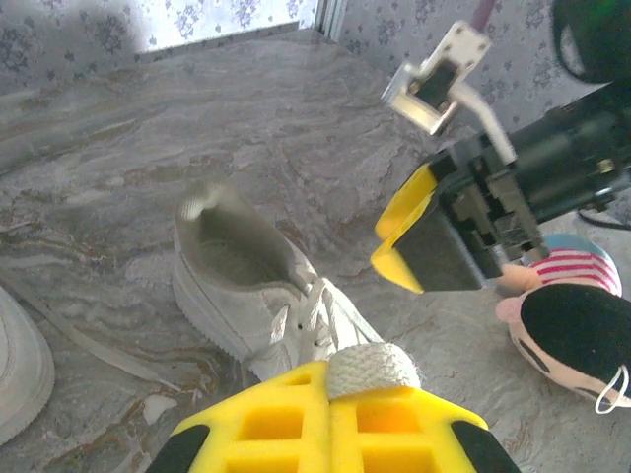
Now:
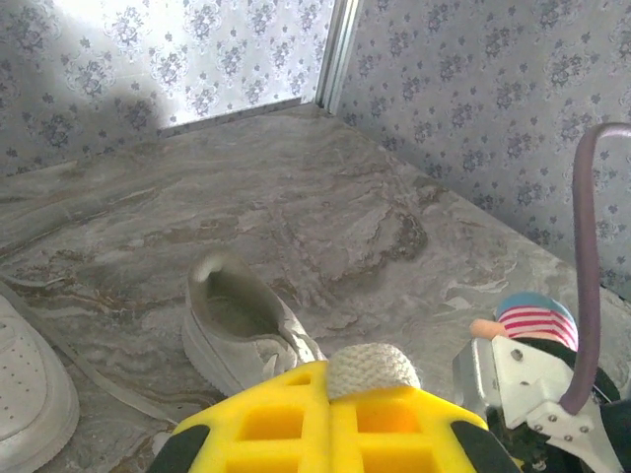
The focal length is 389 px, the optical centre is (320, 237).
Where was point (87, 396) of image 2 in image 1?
[64, 356]
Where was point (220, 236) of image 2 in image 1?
[212, 174]
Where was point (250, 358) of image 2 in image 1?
[256, 310]
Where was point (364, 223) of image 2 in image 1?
[374, 160]
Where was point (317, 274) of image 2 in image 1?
[325, 216]
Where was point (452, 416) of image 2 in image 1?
on the gripper
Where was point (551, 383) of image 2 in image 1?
moved
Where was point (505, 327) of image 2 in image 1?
[538, 273]
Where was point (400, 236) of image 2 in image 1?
hidden
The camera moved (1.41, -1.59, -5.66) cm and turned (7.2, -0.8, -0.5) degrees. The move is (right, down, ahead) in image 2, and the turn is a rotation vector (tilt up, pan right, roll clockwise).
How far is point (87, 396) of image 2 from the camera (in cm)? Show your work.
Match in image 1: (64, 356)
Lens distortion: small
With the camera's turn undone = (64, 356) rotated by (-7.2, 0.8, 0.5) degrees = (58, 408)
Parallax in x = 58 - 87 = -29 px
Pixels from centre = 58 - 320 = -262 px
Depth = (focal length * move right - pixels from centre * move ahead) / parallax = (389 * 1.41 - (-262) * (-5.66)) / (-29) = (548.49 - 1482.92) / (-29) = -934.43 / (-29) = 32.2 cm
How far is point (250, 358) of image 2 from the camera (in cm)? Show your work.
Match in image 1: (256, 310)
Lens distortion: small
With the camera's turn undone = (256, 310) rotated by (-7.2, 0.8, 0.5) degrees = (259, 361)
Parallax in x = 259 - 250 = 9 px, too small to triangulate
Estimated depth ~ 28.2 cm
